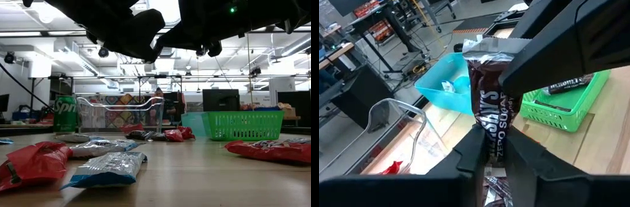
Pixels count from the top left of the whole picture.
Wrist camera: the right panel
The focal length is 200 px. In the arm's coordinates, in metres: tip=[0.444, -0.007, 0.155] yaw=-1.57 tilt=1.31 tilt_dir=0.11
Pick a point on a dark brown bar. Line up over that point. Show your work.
Dark brown bar: pixel (491, 111)
Going straight down, the gripper lands at: (493, 132)
Offset right in the picture ≈ 0.004 m
Offset up in the picture ≈ -0.004 m
Picture right, in the arm's axes = (cos(yaw), sin(yaw)) = (cos(-1.57), sin(-1.57)) = (0.001, -1.000)
Picture up, in the arm's axes = (-sin(yaw), cos(yaw)) = (1.000, 0.001)
Move = offset right × picture right + offset up × picture up = 0.004 × (0.001, -1.000) + (-0.004) × (1.000, 0.001) = (-0.004, -0.004) m
Target = tip + move = (0.444, -0.007) + (-0.004, -0.004) = (0.440, -0.011) m
Distance to move = √((-0.004)² + (-0.004)²) = 0.006 m
Lined up before the move (within 0.02 m)? 0.006 < 0.02, so yes
